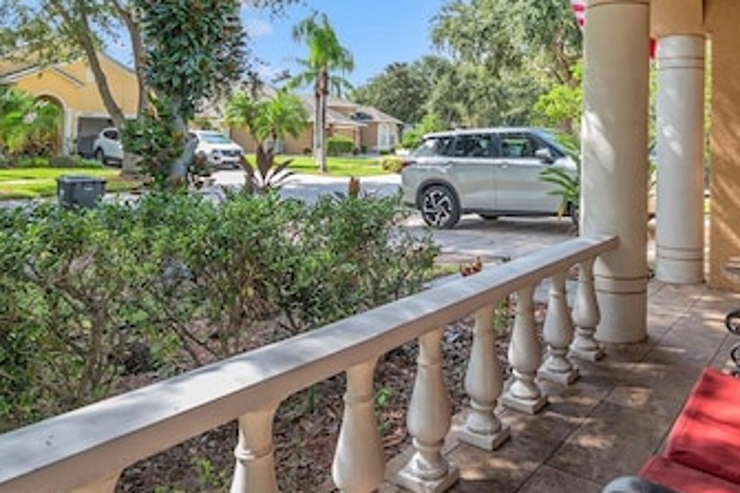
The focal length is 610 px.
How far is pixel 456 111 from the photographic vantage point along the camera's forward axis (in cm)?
2395

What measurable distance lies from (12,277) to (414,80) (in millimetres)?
33388

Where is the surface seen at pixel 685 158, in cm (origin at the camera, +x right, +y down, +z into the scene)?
(280, -78, 501)

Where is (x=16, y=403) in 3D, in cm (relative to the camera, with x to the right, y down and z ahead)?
(-128, 55, 252)

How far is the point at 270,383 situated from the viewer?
53.3 inches

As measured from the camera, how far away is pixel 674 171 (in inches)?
200

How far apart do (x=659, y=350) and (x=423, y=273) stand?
142 cm

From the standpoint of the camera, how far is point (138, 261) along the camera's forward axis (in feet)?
8.81

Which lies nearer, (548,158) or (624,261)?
(624,261)

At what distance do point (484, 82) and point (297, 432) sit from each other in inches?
673

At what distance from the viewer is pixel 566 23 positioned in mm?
12005

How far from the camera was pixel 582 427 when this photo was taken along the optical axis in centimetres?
253

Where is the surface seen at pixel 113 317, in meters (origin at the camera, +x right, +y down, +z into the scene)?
(-1.05, 0.27, 2.75)

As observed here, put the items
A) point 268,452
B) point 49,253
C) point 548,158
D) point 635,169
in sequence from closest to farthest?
1. point 268,452
2. point 49,253
3. point 635,169
4. point 548,158

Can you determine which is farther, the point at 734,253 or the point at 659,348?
the point at 734,253

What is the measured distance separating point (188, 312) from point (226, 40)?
6.39 feet

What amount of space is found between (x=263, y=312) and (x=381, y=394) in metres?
0.77

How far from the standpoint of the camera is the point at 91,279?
266 centimetres

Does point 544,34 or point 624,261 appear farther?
point 544,34

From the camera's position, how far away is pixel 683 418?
1.73 metres

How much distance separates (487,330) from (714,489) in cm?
96

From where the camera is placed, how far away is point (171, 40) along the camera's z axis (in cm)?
386

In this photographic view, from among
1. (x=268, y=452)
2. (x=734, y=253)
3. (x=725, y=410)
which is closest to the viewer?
(x=268, y=452)
